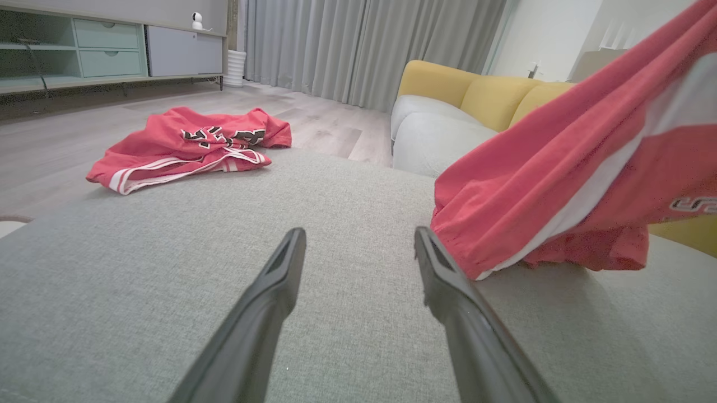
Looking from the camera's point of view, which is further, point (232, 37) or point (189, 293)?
point (232, 37)

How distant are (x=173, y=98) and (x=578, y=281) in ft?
8.685

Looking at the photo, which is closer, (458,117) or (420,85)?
(458,117)

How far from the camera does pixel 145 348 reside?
0.542 ft

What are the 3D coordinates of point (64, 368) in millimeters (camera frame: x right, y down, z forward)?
(-175, 92, 150)

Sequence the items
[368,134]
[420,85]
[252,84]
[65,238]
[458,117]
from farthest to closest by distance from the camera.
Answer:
[252,84] → [420,85] → [368,134] → [458,117] → [65,238]

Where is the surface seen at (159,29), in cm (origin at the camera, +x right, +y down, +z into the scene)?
(-135.5, -124.9, 177.9)

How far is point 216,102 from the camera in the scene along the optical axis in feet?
7.451

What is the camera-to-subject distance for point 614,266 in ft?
0.857

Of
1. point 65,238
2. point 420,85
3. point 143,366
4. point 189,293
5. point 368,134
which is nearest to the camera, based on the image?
point 143,366

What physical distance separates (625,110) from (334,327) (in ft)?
0.761

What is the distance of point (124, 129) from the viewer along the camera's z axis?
1.388m

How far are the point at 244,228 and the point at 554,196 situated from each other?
26.0 cm

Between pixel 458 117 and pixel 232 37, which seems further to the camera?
pixel 232 37

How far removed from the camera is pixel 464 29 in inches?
126.75

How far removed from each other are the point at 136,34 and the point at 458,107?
2.617 m

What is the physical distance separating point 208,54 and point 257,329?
2987 millimetres

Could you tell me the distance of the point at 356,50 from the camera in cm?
344.2

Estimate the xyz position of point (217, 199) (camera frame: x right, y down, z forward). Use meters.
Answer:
(-0.155, -0.016, 0.298)

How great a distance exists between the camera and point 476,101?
2.259 m

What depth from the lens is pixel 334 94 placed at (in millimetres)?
3690

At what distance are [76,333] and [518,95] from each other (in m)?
1.983

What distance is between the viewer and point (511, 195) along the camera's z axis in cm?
20.3
